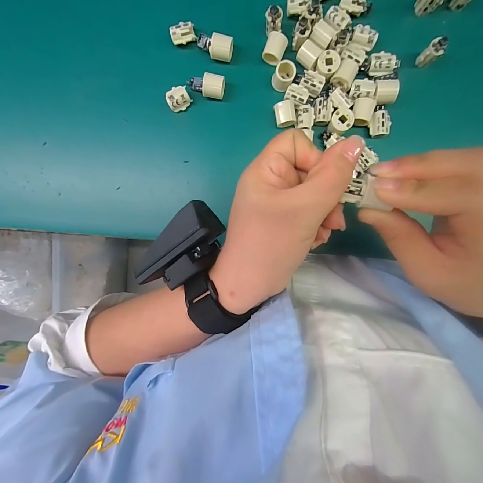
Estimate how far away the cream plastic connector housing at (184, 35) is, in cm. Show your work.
Opposite edges: (170, 36), (194, 30)
True span ≈ 2.4 cm
Span in pixels = √((194 − 170)² + (36 − 30)²) = 25 px
Focal length ≈ 250 px
Depth = focal length × true span / span in pixels = 250 × 2.4 / 25 = 24.0 cm
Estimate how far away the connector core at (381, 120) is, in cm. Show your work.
Opposite edges: (379, 106), (379, 137)
True span ≈ 3.0 cm
Span in pixels = 137 − 106 = 31 px
Depth = focal length × true span / span in pixels = 250 × 3.0 / 31 = 24.2 cm
